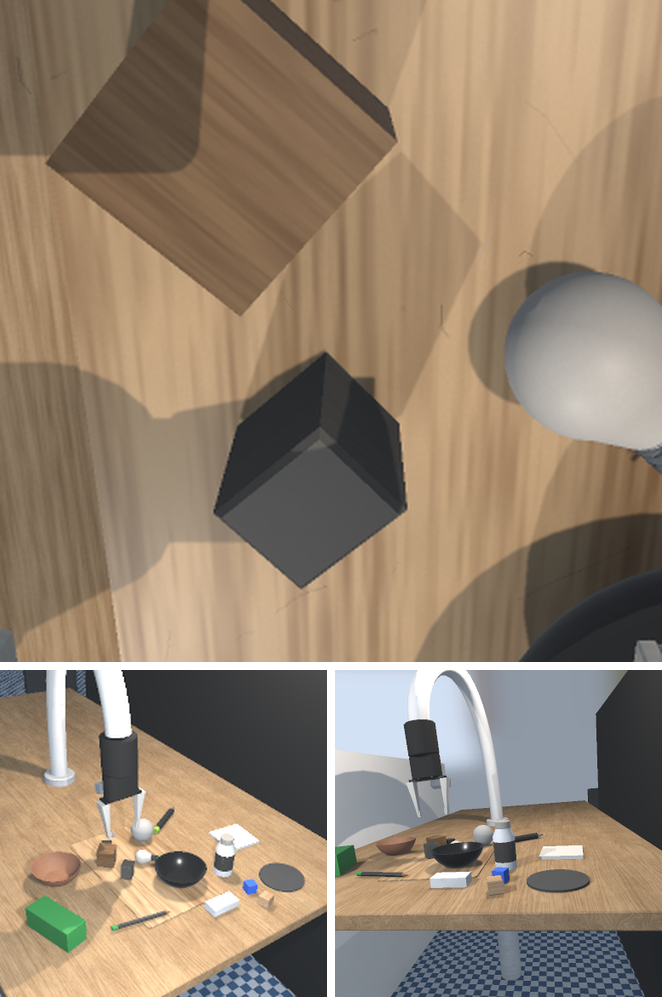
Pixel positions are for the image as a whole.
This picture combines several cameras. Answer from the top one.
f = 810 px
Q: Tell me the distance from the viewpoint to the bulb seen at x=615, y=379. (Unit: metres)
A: 0.145m
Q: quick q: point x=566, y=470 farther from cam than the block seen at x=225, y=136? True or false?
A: true
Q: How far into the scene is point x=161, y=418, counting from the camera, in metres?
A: 0.189m
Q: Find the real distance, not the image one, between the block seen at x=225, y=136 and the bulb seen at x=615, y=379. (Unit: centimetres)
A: 8.0cm
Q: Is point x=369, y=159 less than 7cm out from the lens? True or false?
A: false
